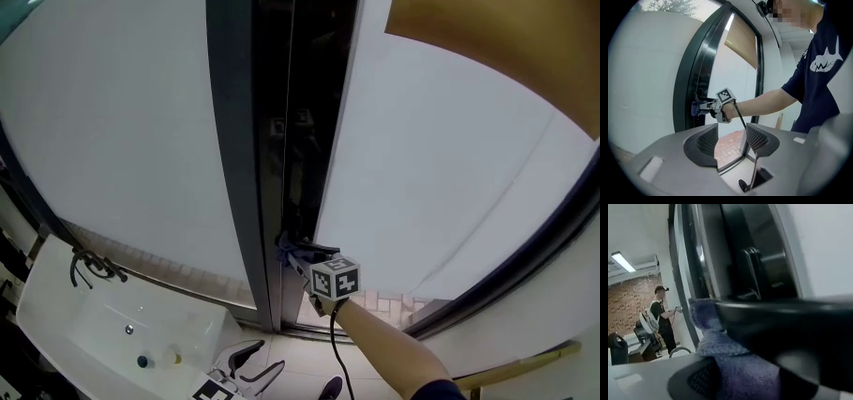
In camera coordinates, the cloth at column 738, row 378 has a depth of eight centimetres.
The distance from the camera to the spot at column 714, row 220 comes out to thirteen centimetres.
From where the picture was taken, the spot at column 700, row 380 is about seven centimetres away.
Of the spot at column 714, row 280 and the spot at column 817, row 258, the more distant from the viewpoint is the spot at column 714, row 280.
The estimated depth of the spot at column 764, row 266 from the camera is ten centimetres.
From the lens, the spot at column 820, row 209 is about five centimetres away.
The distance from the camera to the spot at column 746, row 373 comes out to eight centimetres.
